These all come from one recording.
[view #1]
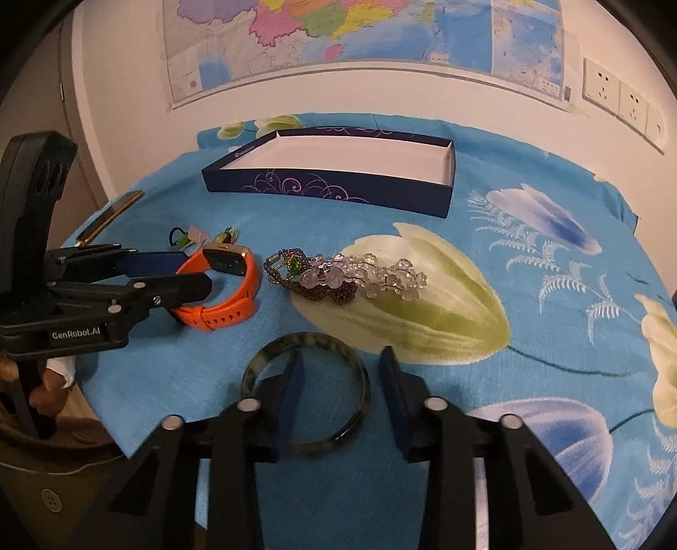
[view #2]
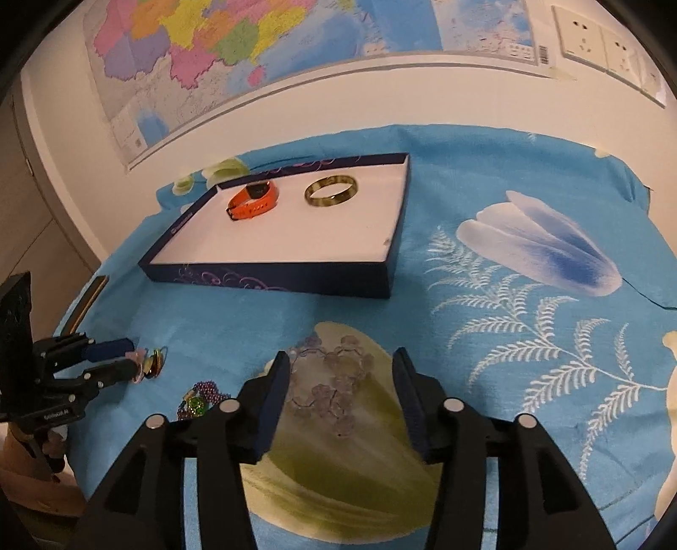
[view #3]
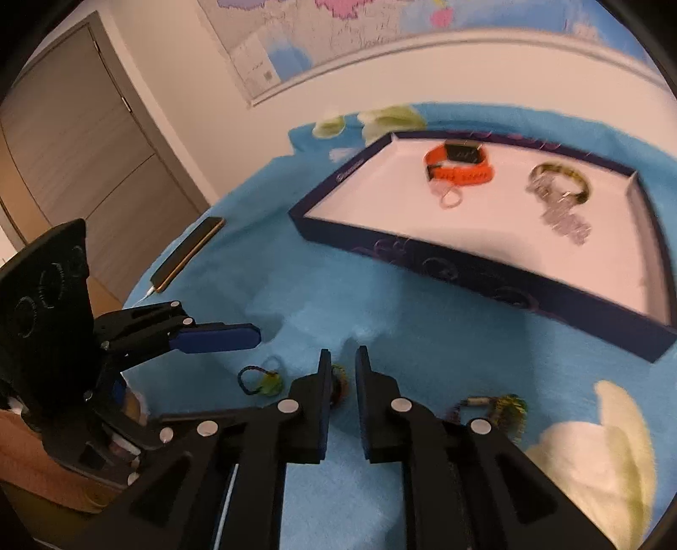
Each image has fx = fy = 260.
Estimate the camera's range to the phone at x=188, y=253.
~12.9 inches.

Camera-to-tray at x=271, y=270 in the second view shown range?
~6.9 inches.

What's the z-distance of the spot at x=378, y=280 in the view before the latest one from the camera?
~6.1 inches.

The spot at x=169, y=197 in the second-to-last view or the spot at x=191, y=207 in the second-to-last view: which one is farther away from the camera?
The spot at x=169, y=197 in the second-to-last view.

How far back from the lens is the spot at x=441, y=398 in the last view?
~4.3 inches.

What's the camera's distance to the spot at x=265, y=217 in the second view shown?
~11.1 inches.

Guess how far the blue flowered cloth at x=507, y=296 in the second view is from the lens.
~5.6 inches.

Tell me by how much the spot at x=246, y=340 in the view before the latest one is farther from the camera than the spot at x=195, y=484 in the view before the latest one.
~2.6 inches.

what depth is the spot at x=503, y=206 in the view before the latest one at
~7.9 inches.

